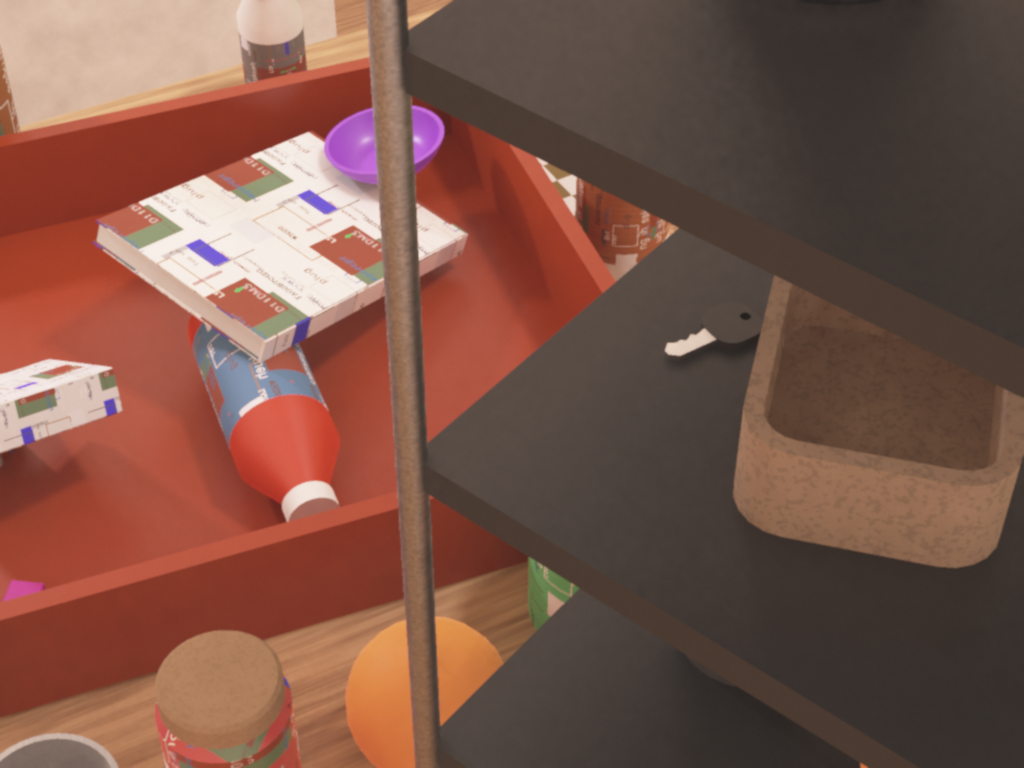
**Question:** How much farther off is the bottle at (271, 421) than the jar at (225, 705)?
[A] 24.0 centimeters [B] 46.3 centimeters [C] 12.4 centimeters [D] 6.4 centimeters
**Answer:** A

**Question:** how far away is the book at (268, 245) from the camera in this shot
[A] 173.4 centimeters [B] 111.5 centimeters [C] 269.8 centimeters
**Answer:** B

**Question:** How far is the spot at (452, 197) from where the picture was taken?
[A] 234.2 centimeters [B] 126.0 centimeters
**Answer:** B

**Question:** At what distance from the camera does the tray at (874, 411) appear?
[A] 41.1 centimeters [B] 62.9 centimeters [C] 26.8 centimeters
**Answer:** B

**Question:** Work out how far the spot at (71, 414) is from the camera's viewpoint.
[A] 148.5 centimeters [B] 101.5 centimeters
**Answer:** B

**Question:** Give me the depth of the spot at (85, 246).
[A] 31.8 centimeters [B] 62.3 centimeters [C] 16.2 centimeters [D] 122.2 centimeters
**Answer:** D

